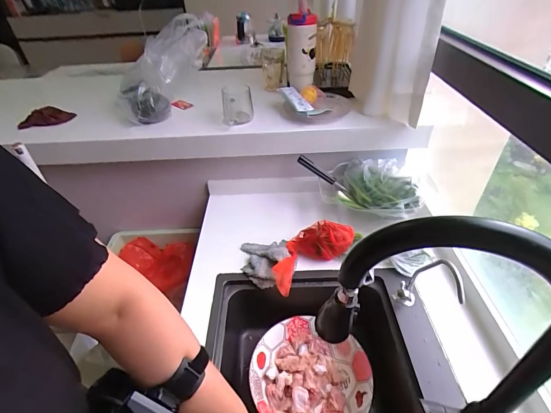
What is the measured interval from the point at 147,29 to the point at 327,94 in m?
1.770

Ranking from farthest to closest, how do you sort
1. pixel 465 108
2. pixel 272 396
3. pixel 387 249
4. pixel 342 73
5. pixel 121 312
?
1. pixel 342 73
2. pixel 465 108
3. pixel 272 396
4. pixel 121 312
5. pixel 387 249

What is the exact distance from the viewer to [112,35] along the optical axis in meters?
2.168

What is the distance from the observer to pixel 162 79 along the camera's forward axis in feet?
2.648

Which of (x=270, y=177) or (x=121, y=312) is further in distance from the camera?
(x=270, y=177)

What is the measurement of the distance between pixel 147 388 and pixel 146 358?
35 mm

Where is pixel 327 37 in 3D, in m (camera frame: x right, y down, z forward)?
(0.164, -0.533, 0.985)

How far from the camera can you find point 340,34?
37.94 inches

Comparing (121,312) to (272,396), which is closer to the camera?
(121,312)

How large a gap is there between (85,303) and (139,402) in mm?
128

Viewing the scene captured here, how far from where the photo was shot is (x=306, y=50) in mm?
871

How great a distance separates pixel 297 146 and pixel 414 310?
1.575ft

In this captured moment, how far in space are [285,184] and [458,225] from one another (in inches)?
28.43

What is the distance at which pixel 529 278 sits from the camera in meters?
0.709

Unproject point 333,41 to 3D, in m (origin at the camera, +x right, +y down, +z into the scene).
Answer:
(0.190, -0.540, 1.022)

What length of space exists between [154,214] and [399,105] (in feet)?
2.665

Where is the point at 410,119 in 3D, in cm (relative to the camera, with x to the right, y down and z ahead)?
(35.1, -22.8, 81.4)

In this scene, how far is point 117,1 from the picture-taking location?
230.8 cm

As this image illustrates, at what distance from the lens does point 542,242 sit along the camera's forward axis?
9.58 inches

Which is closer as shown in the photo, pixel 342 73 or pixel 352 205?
pixel 352 205

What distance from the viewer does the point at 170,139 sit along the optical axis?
0.831 metres

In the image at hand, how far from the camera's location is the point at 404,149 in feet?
2.812

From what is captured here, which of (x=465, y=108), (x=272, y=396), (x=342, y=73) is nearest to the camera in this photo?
(x=272, y=396)
